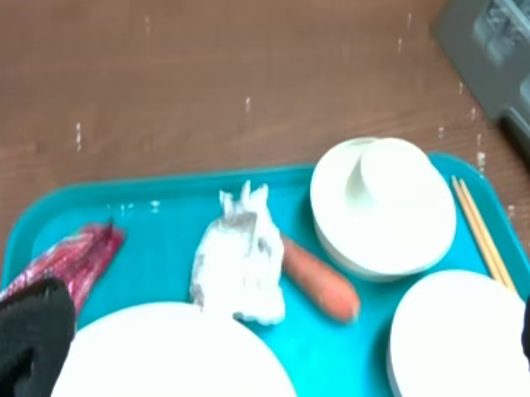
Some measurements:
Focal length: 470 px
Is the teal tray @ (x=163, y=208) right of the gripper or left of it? left
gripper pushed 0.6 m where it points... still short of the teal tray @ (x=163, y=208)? no
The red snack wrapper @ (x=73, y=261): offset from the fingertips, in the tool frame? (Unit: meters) left: 0.160 m; down: 0.155 m; forward: 0.190 m
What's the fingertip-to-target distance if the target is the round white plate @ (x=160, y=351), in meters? 0.267 m
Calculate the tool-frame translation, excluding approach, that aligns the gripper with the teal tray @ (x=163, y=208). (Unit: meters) left: 0.114 m; down: 0.156 m
